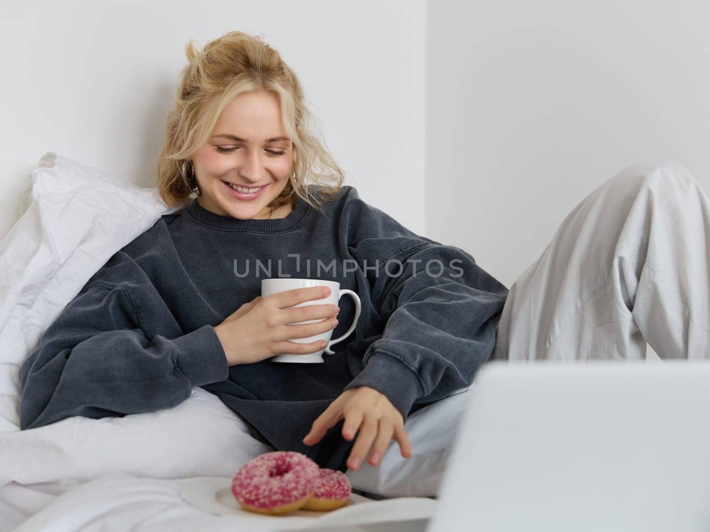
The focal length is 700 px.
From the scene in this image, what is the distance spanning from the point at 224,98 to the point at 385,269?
0.41 m

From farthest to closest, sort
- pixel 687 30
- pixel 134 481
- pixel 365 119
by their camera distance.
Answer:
pixel 365 119 > pixel 687 30 > pixel 134 481

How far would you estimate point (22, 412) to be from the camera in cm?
95

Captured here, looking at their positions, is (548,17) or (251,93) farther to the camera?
(548,17)

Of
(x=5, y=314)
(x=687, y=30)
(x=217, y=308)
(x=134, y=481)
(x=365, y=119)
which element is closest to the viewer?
(x=134, y=481)

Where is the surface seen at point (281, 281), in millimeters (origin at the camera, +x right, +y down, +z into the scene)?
(-112, 24, 1068)

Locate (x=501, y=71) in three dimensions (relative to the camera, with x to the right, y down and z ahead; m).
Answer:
(0.38, -0.51, 1.84)

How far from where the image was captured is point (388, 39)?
1.91 metres

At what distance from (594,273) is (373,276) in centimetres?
39

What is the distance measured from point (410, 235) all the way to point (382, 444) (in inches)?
25.1

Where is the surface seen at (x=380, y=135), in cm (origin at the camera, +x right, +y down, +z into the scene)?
(7, -35, 189)

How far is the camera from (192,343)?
40.0 inches

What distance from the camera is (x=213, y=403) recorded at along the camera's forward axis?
1.07 metres

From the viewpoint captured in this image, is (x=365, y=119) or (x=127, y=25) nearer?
(x=127, y=25)

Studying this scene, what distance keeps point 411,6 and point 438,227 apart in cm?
63

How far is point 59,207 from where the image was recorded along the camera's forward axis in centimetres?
108

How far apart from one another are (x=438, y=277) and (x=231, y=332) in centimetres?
37

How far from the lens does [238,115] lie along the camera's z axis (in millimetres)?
1215

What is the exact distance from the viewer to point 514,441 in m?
0.54

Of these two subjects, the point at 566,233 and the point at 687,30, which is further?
the point at 687,30

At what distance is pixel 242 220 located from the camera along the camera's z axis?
1.29 metres

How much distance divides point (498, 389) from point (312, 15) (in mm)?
1414

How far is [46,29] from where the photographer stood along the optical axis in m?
1.20
